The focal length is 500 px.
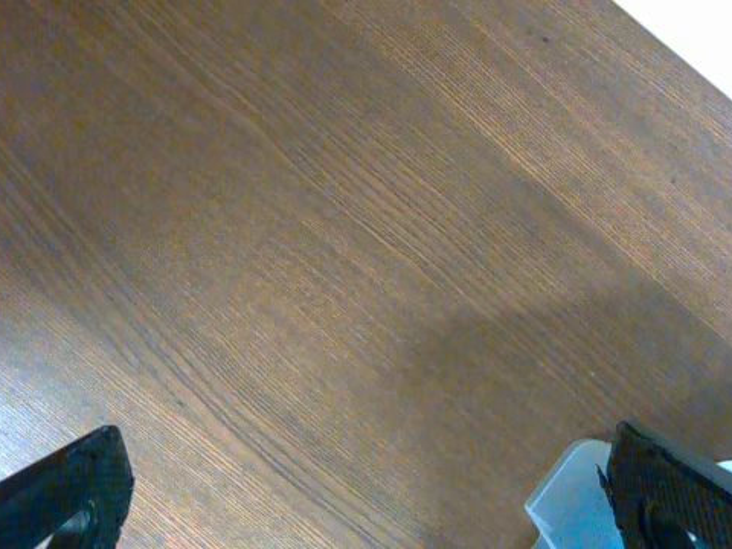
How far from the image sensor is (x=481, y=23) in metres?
0.362

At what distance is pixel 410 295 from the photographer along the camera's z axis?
0.343 m

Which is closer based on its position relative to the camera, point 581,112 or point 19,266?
point 19,266

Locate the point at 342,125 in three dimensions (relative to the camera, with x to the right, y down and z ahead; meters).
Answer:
(-0.017, -0.105, 0.350)

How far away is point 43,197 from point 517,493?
0.379 metres

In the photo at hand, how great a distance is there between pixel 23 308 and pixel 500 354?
1.057 feet

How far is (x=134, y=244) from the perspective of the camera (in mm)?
335

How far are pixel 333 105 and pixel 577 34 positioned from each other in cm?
19.2

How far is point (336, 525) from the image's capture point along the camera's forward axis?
32.7 cm

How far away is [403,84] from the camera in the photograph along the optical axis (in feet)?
1.166

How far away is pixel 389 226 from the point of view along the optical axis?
34.6 cm

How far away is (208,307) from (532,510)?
0.847ft

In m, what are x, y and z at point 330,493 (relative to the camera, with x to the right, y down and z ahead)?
(-0.024, 0.146, 0.329)

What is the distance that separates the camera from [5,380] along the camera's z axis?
0.324 metres

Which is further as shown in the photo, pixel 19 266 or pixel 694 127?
pixel 694 127

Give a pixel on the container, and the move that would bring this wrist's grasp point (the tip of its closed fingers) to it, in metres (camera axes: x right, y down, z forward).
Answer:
(568, 500), offset (0.137, 0.120, 0.236)

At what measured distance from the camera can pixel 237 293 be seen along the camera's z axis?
0.336 metres
